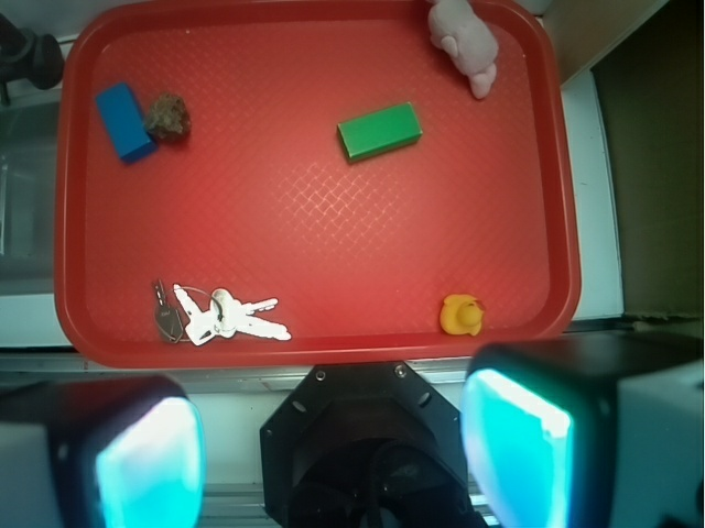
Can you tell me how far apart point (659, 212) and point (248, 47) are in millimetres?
366

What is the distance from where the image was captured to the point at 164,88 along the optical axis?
0.302 m

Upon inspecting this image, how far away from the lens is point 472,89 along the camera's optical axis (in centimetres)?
30.6

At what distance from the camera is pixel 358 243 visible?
0.299m

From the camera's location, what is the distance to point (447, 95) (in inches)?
12.10

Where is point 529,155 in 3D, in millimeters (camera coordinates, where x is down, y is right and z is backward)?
(-98, 168, -306)

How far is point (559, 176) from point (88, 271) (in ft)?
1.314

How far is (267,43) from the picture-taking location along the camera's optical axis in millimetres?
305

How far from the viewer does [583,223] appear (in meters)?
0.306

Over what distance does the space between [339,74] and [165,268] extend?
0.220 metres

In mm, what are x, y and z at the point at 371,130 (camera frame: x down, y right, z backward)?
(-113, 30, -293)

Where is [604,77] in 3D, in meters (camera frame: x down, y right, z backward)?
(-0.173, 0.242, -0.301)

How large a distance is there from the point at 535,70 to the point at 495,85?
3.9 cm

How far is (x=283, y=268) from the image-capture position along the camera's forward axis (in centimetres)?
29.6

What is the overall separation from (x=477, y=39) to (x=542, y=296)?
21.7cm

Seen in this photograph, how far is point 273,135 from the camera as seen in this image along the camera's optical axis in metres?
0.302

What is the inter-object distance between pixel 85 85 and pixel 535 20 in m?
0.400

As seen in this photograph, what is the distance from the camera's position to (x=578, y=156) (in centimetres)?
30.9
